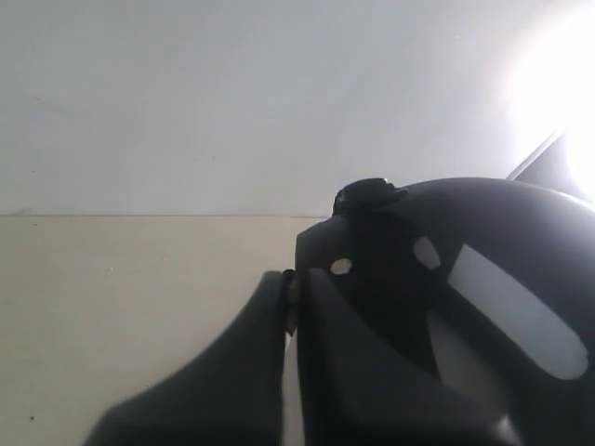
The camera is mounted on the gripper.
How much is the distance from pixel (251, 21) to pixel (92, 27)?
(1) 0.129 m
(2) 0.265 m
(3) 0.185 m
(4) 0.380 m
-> 3
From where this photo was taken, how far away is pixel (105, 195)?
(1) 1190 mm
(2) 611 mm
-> 2
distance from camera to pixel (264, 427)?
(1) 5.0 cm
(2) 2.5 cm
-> 1
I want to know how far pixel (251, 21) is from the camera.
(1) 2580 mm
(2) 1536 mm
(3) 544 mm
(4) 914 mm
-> 3
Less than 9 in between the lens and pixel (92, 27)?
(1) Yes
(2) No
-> 2
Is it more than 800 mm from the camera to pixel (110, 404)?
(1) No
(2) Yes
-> 1
